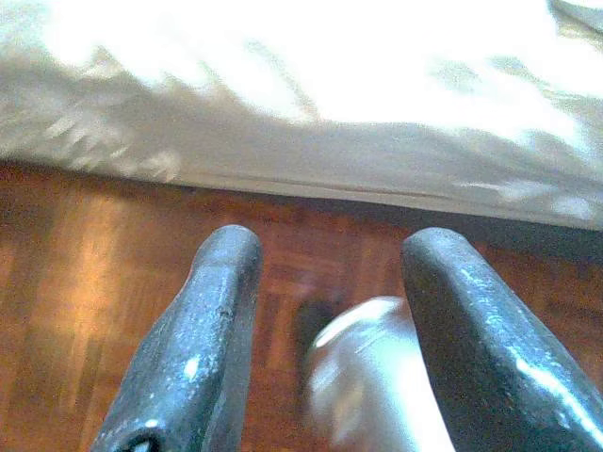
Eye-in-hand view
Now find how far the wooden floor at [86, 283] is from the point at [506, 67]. Roughly 67.1 centimetres
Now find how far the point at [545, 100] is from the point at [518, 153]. Roughly 3.6 centimetres
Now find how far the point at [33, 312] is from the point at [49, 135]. Roughly 44.2 centimetres
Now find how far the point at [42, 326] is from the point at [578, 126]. Roughly 77.5 centimetres
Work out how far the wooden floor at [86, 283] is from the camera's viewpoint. Roughly 63.8 centimetres
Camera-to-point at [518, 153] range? Roughly 25.4 centimetres
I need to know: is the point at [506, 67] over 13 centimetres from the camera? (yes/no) Yes
